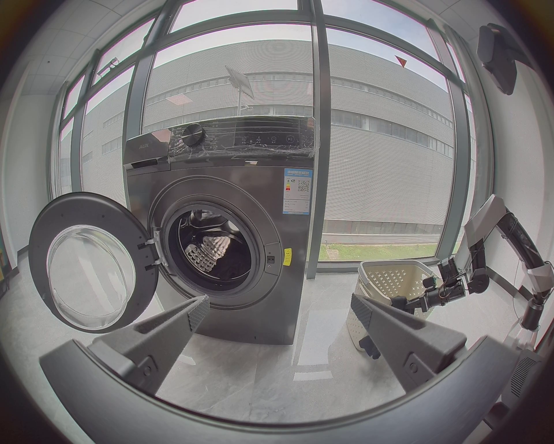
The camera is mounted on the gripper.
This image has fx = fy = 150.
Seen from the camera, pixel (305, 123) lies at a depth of 0.306 m.
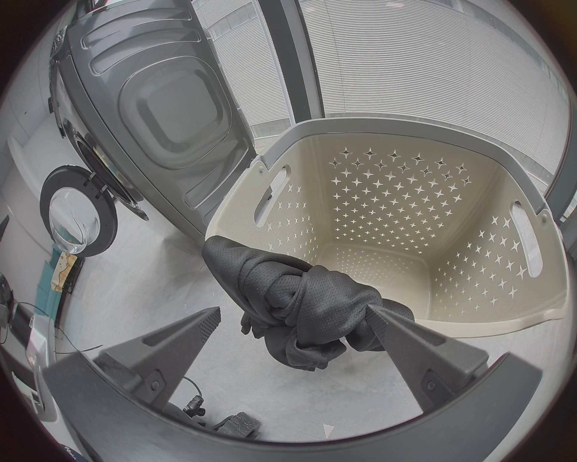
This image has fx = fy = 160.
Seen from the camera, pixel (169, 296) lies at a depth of 0.515 m.
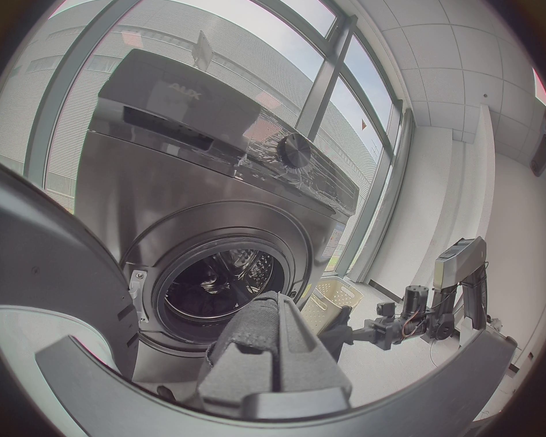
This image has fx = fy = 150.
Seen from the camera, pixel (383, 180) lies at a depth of 1.742 m.
